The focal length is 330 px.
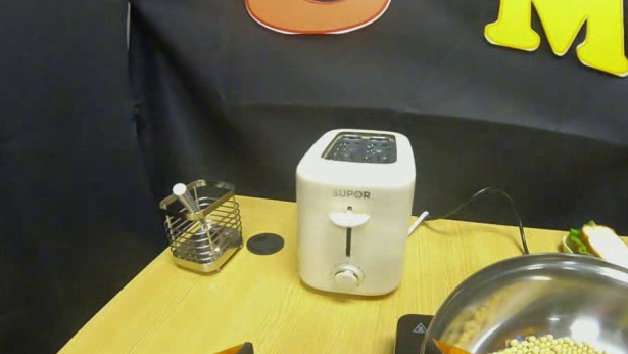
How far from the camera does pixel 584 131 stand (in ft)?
1.517

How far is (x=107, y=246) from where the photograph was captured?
55.2cm

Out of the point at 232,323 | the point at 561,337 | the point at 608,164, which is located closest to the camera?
the point at 561,337

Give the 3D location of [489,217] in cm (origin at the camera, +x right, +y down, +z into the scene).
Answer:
(33.2, 8.1, 54.9)

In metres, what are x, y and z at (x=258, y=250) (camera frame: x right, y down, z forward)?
(-0.075, 0.110, 0.423)

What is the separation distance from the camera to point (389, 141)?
0.404 meters

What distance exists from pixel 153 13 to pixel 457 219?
2.545 feet

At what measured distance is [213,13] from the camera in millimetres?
540

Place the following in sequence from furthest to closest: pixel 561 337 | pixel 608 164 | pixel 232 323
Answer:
pixel 608 164 → pixel 232 323 → pixel 561 337

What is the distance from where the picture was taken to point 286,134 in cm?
59.2

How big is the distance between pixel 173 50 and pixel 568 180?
32.84 inches

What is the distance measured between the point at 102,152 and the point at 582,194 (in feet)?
3.135

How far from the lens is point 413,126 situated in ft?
1.779

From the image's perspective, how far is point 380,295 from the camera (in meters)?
0.331

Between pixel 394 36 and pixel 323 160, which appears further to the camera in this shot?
pixel 394 36

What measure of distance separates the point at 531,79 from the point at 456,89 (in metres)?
0.151

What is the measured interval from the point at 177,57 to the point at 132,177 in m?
0.285

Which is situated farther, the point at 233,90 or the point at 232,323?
the point at 233,90

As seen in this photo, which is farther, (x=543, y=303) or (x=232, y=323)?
(x=232, y=323)

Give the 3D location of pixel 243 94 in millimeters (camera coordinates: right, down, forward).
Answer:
(-133, -175, 584)

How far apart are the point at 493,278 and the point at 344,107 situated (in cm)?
42.2

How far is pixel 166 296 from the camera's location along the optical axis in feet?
1.065

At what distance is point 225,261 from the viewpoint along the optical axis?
1.279 ft
